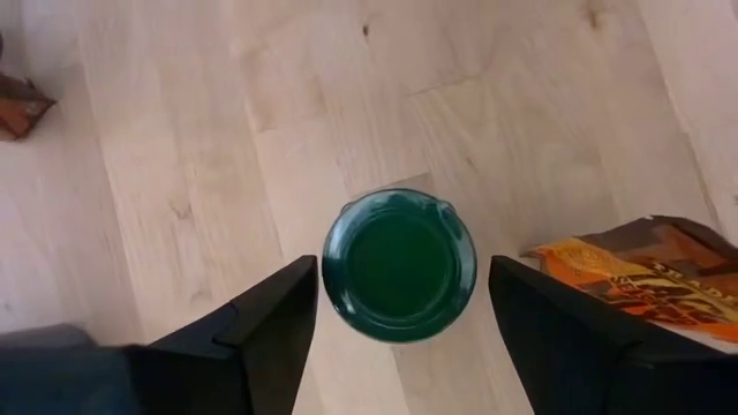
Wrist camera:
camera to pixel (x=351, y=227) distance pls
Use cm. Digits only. 10.3
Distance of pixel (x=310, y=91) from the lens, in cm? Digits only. 21.6
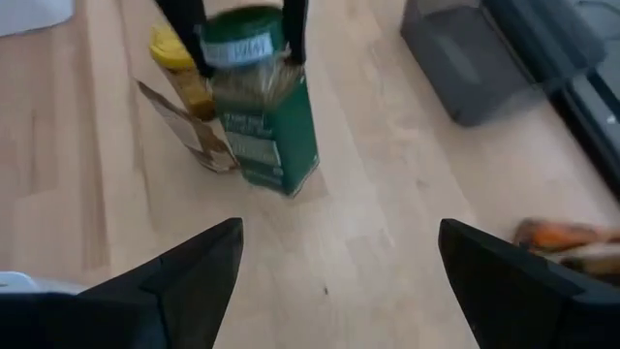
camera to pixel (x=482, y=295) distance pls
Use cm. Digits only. 8.3
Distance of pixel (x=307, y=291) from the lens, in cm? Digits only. 30.7
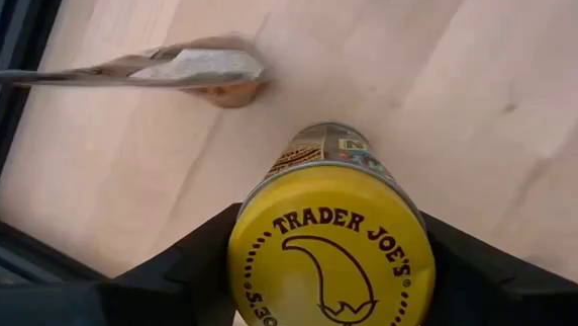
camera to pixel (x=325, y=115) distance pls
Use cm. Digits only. 19.4
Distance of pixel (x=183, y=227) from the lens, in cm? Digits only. 21.4
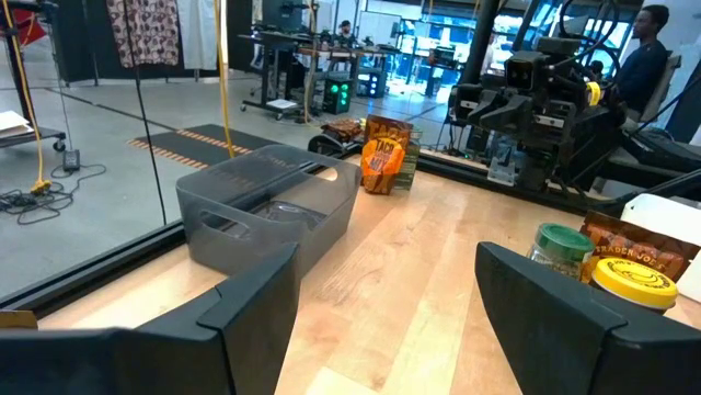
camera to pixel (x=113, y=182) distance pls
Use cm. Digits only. 249.6
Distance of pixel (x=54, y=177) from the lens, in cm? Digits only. 243.3
